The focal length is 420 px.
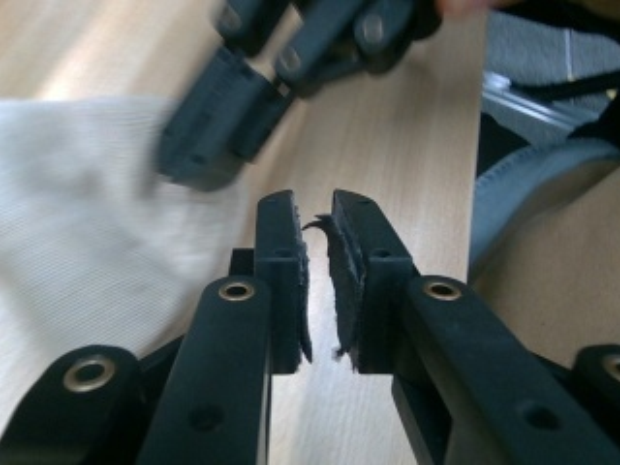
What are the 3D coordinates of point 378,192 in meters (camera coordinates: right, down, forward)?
(0.029, -0.017, 0.183)

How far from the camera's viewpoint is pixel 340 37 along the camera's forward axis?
0.11 m

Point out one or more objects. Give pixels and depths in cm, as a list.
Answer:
- cloth (37, 212): 13.9 cm

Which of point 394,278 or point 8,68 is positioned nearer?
point 394,278

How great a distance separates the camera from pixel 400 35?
0.11m

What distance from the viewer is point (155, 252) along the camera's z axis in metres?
0.15

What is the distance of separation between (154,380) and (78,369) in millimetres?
12

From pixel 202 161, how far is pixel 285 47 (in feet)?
0.13

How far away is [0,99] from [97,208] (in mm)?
62

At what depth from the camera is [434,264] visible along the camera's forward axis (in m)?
0.17

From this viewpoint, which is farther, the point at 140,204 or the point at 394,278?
the point at 140,204

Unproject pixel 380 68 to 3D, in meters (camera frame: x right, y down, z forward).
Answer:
(0.020, -0.046, 0.120)

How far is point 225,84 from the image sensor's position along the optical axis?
117mm

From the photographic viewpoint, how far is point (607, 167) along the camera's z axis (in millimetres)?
277

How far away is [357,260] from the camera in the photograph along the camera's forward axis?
0.281 ft

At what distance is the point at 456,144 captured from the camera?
8.06 inches

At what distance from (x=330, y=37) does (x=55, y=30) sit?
138mm

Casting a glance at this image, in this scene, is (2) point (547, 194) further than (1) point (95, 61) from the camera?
Yes
